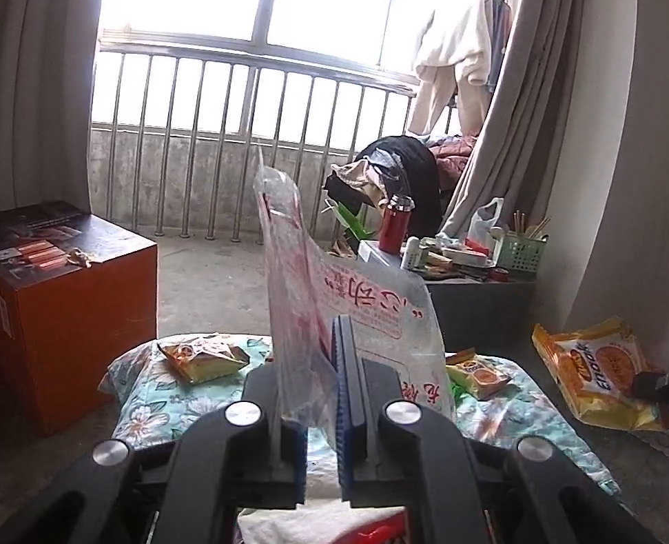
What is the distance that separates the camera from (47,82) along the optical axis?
960mm

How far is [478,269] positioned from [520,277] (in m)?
0.180

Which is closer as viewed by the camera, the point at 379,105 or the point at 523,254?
the point at 523,254

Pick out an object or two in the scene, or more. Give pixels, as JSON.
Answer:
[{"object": "clear plastic bag", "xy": [348, 311]}]

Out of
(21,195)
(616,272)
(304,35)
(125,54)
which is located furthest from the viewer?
(304,35)

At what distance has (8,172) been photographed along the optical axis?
3.285 feet

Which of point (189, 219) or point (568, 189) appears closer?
point (568, 189)

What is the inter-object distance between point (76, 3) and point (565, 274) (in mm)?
1843

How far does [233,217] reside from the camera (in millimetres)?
2349

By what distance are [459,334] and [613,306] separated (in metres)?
0.736

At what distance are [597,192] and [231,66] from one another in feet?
5.943

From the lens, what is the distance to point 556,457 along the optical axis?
0.070 meters

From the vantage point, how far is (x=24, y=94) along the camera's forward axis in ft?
3.051

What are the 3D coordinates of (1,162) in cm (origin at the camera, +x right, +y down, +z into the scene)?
(-101.4, -30.8, 96.7)

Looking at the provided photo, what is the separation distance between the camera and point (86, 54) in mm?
943

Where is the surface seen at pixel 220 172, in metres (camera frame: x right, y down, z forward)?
(-0.622, -0.542, 2.219)

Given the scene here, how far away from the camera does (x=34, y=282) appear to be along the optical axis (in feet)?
2.395

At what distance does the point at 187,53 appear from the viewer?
1866 mm
